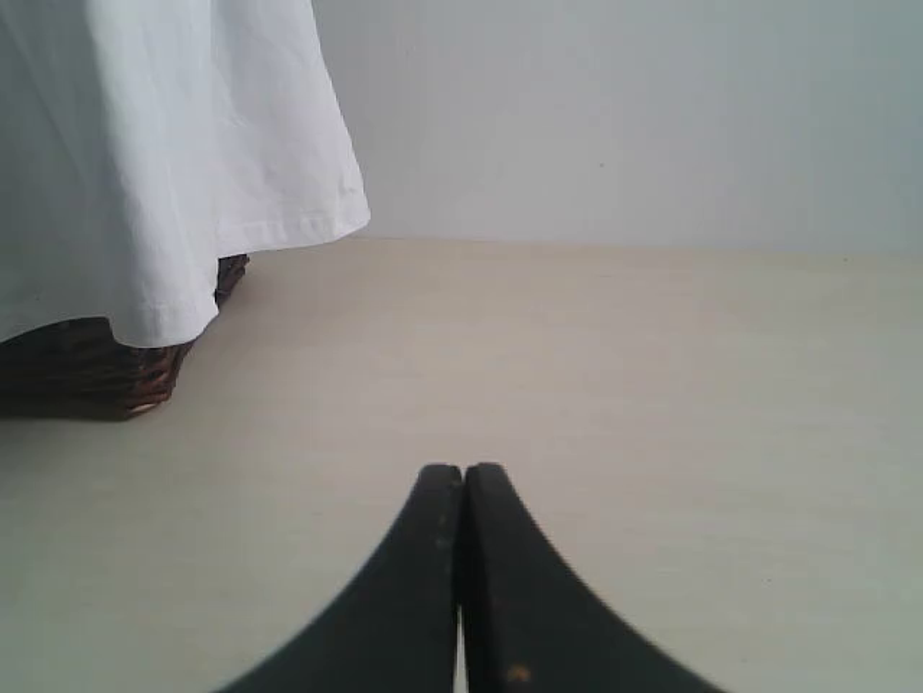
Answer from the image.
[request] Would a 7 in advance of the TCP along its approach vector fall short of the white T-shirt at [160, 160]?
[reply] yep
